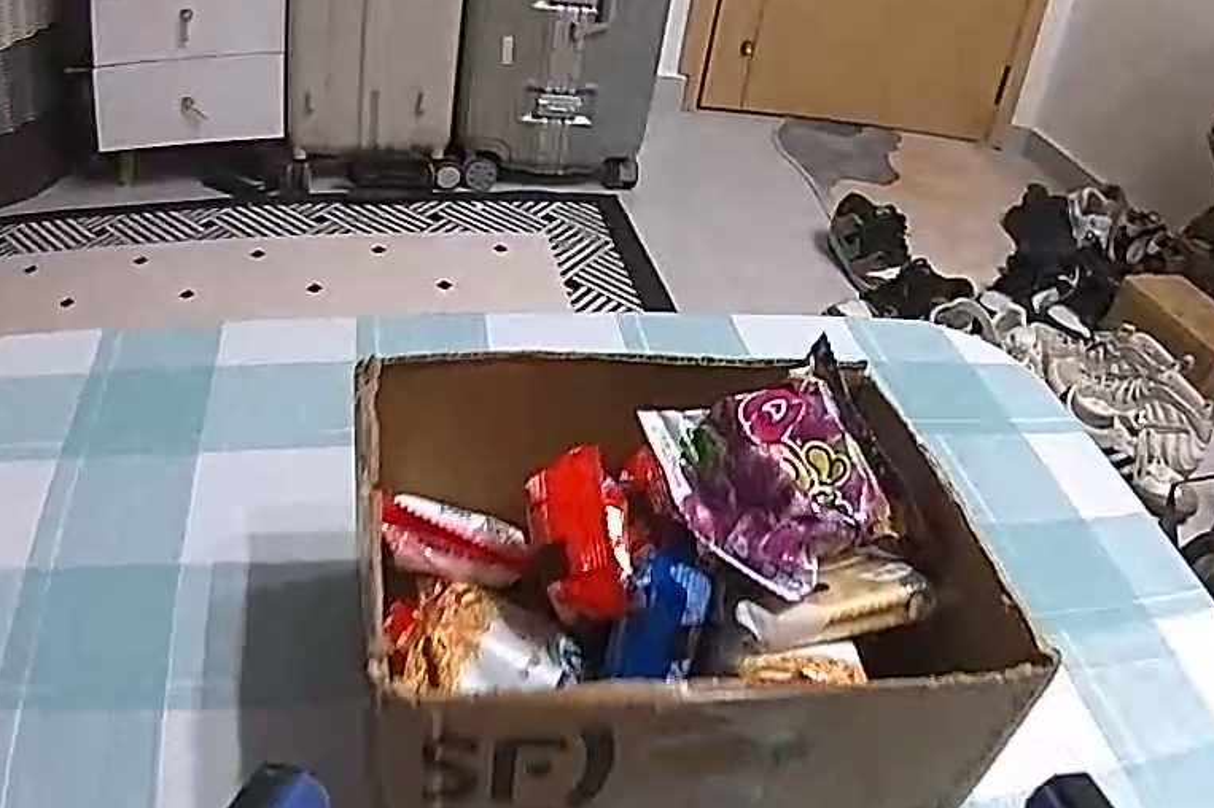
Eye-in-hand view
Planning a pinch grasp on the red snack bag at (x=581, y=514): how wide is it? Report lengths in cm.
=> 3.2 centimeters
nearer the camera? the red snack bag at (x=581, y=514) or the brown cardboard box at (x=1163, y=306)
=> the red snack bag
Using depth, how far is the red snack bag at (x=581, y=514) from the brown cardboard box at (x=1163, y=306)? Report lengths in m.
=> 1.520 meters
